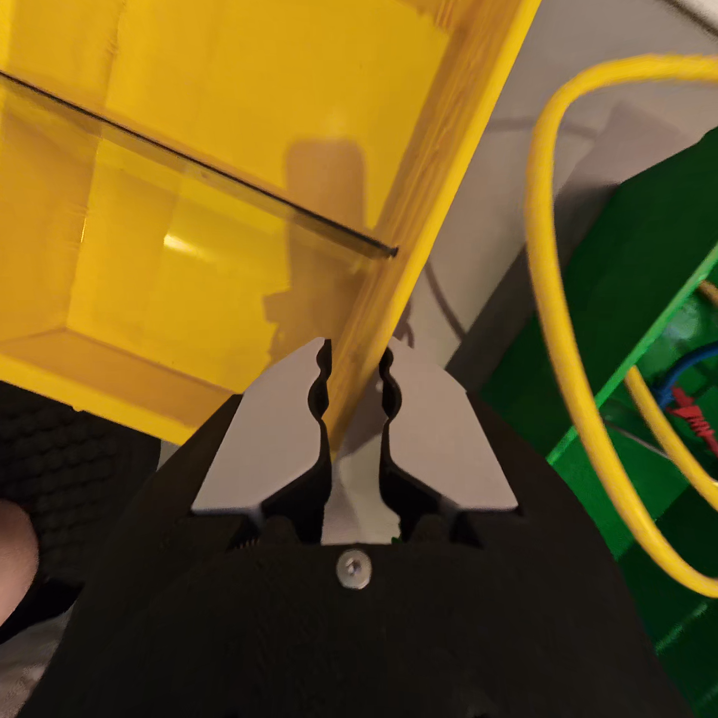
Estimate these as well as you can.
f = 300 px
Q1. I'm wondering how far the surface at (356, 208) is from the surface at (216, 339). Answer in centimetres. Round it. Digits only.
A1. 13

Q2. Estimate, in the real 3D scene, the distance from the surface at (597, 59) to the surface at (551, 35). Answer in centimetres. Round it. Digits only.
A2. 3

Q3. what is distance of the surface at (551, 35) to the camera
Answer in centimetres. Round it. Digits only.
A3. 17

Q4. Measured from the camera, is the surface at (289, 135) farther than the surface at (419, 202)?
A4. yes

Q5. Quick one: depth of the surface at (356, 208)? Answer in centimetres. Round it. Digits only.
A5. 19

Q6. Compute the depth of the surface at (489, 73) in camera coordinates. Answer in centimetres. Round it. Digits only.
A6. 10

